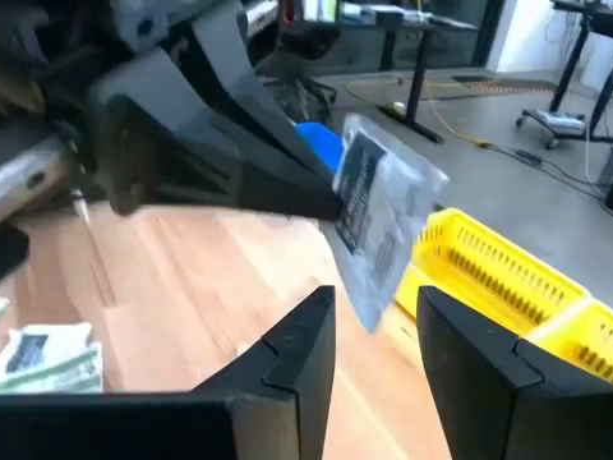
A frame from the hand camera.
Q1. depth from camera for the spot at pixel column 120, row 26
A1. The depth of the spot at pixel column 120, row 26 is 0.4 ft.

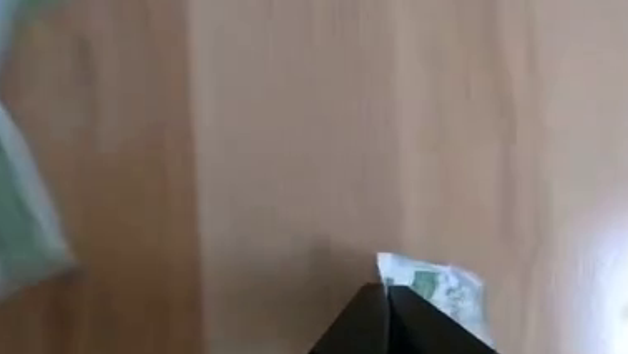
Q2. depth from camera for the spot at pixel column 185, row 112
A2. The depth of the spot at pixel column 185, row 112 is 0.3 ft.

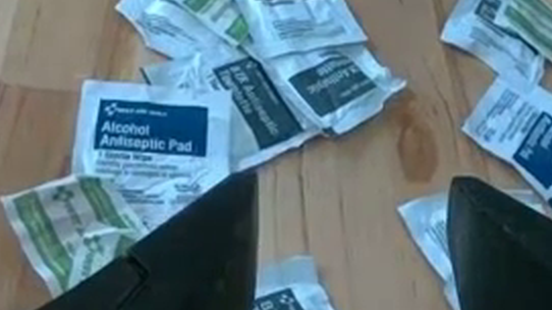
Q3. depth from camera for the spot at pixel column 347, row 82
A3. The depth of the spot at pixel column 347, row 82 is 0.8 ft.

